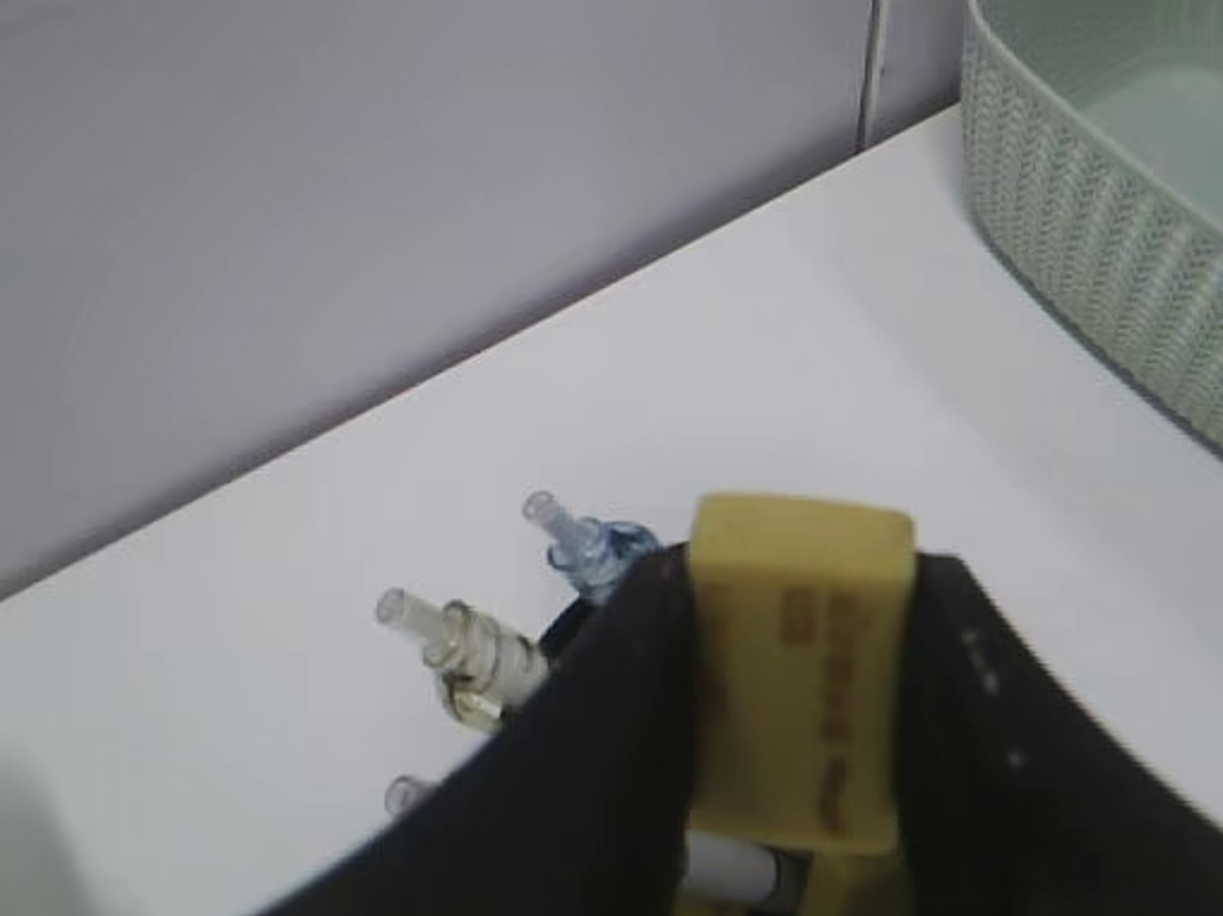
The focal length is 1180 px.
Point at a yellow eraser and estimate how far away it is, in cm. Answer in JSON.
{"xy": [803, 583], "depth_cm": 10.5}
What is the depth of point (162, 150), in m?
0.253
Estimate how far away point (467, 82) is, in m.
0.291
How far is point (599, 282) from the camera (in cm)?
38.7
